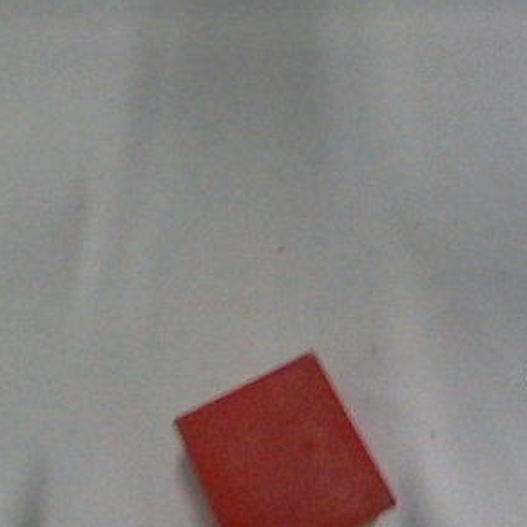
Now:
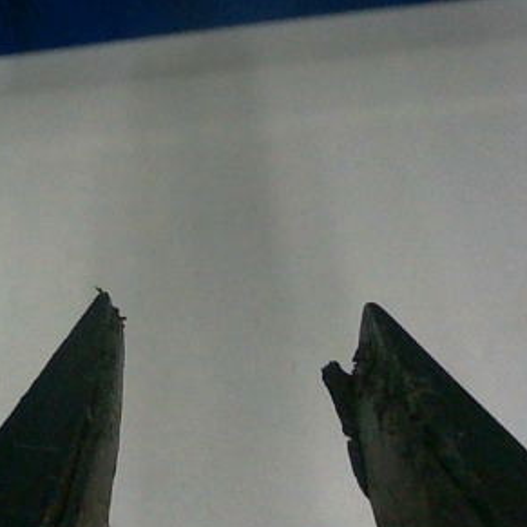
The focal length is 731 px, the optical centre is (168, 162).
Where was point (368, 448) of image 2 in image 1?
on the gripper
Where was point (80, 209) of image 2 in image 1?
[88, 117]
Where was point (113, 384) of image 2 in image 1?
on the gripper
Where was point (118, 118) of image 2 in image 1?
out of view
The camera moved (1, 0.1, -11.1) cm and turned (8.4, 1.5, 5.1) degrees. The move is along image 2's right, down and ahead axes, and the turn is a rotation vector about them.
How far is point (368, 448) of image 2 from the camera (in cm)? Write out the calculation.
Match in image 1: it moves with the camera, so can't triangulate
Estimated depth: about 9.1 cm
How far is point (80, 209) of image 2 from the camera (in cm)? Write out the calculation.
Match in image 1: (88, 117)
Lens distortion: small
With the camera's turn undone = (88, 117) rotated by (-8.4, -1.5, -5.1) degrees = (69, 232)
Shift in y = 232 - 209 = 23 px
Pixels from centre = 232 - 162 = 70 px
Depth = (focal length * move down - pixels from centre * move ahead) / shift = (731 * 0.1 - 70 * (-11.1)) / 23 = (73.1 - (-777)) / 23 = 850.1 / 23 = 37.0 cm
